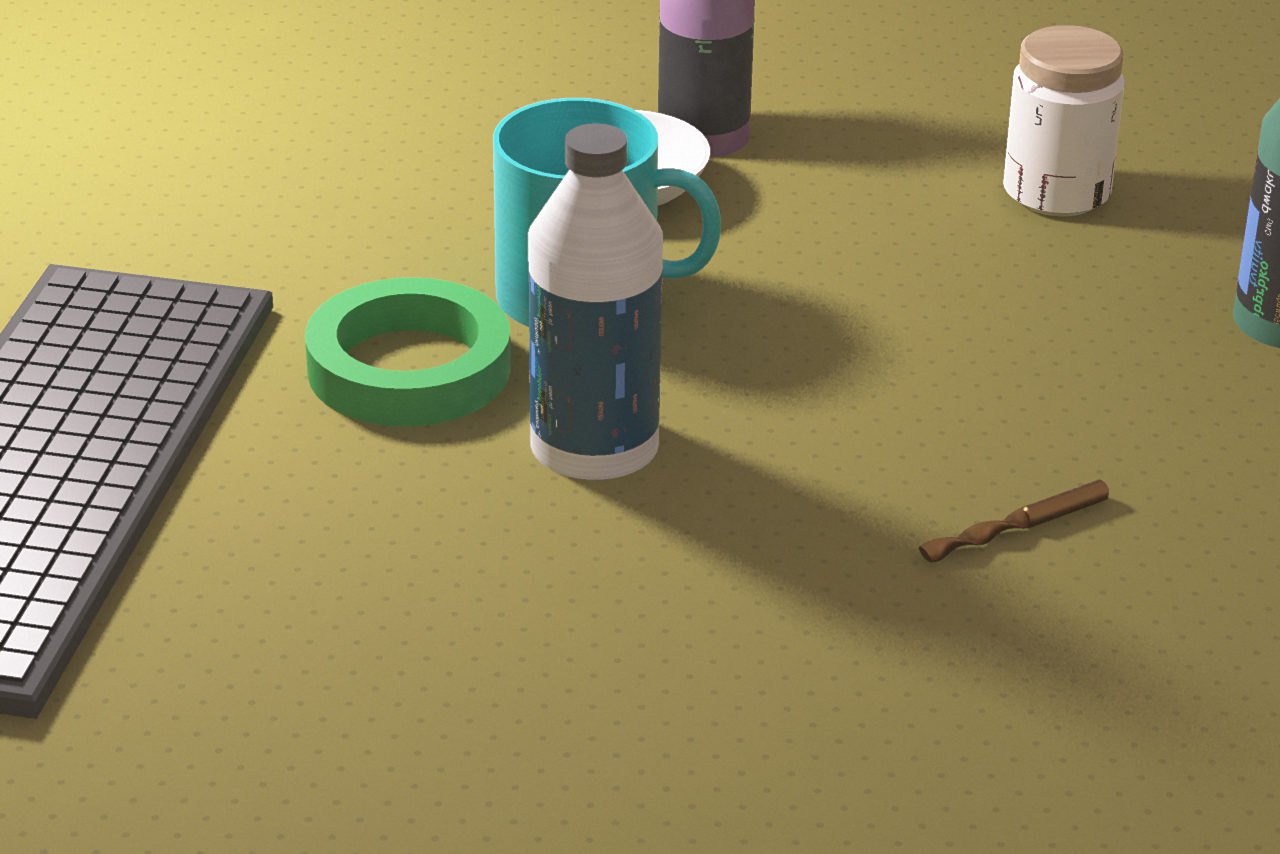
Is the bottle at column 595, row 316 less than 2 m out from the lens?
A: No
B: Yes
B: Yes
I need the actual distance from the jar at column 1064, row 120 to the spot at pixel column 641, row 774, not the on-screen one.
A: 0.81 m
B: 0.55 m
B: 0.55 m
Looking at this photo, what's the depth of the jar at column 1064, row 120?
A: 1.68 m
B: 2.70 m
A: 1.68 m
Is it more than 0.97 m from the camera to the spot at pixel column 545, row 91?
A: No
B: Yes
B: Yes
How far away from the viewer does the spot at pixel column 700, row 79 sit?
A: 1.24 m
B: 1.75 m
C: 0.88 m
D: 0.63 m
B: 1.75 m
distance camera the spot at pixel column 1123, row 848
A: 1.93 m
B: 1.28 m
B: 1.28 m
